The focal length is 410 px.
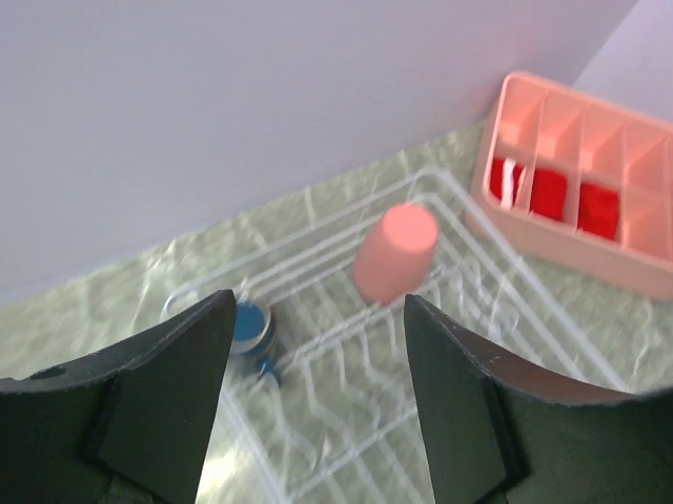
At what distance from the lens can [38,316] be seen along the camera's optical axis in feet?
1.406

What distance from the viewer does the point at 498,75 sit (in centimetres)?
55.7

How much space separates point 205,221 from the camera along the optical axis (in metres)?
0.493

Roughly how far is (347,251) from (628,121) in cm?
43.4

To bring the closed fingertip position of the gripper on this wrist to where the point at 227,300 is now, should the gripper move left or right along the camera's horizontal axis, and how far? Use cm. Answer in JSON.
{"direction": "left", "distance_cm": 3.1}

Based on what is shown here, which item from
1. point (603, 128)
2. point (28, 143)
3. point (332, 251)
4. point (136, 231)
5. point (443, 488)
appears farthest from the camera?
point (603, 128)

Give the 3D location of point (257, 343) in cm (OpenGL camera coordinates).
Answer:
(-6.4, -7.4, -34.0)

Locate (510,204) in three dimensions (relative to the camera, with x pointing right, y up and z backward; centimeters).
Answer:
(21.4, 6.2, -50.0)

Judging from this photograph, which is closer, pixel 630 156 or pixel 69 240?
pixel 69 240

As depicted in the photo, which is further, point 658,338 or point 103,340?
point 658,338

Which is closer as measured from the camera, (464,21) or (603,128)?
(464,21)

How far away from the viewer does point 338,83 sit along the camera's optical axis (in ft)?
1.366

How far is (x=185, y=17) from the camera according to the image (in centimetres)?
28.5

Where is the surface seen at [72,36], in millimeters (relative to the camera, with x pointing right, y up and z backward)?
(-167, 139, -259)

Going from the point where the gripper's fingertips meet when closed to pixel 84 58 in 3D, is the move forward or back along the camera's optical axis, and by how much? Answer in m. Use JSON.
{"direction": "forward", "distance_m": 0.124}

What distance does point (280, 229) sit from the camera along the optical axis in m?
0.508

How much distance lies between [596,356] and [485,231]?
197 millimetres

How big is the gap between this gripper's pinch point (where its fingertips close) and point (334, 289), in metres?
0.334

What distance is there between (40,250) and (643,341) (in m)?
0.687

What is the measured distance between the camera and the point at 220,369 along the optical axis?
0.133 meters

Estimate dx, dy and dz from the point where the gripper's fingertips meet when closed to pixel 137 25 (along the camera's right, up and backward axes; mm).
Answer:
(-127, 171, -123)

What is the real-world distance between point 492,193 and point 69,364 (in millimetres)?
493

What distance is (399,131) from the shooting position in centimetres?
54.6

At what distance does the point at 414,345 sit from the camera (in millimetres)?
134

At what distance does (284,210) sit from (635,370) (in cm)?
46.7

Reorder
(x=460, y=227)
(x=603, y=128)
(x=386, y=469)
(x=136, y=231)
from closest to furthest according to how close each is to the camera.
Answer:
(x=386, y=469), (x=136, y=231), (x=460, y=227), (x=603, y=128)

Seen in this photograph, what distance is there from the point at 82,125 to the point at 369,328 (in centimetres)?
33.4
